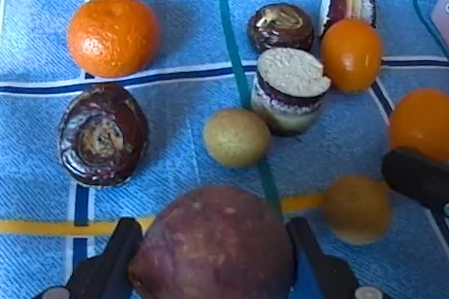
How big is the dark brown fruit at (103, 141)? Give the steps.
True span ≈ 4.0 cm
Edge pixels: (103, 83), (103, 185)
Apparent span = 185 − 83 = 102 px
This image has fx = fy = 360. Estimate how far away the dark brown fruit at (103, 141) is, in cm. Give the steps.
Distance from the camera = focal length × true span / apparent span = 360 × 4.0 / 102 = 14.1 cm
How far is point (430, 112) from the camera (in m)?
0.13
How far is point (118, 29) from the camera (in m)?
0.16
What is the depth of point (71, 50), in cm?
16.7
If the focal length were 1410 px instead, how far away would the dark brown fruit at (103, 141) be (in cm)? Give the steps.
Distance from the camera = focal length × true span / apparent span = 1410 × 4.0 / 102 = 55.3 cm
